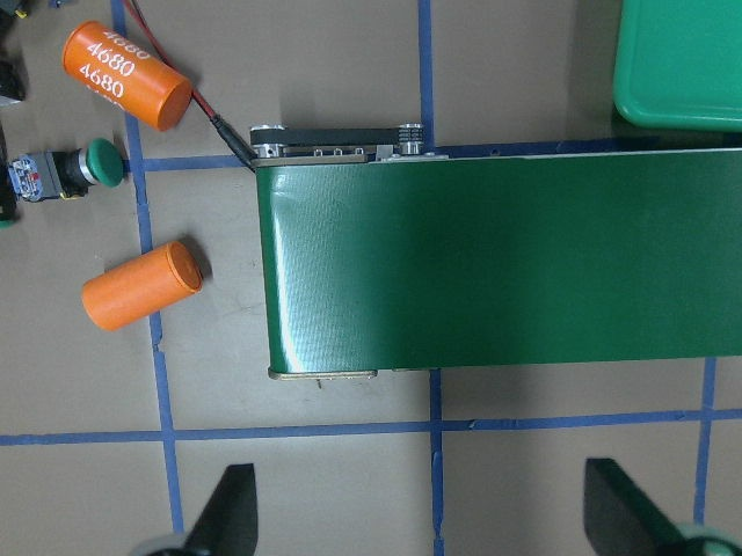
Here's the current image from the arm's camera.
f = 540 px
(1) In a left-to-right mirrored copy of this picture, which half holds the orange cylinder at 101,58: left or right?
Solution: right
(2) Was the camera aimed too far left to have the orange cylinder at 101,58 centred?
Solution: no
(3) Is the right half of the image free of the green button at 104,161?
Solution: yes
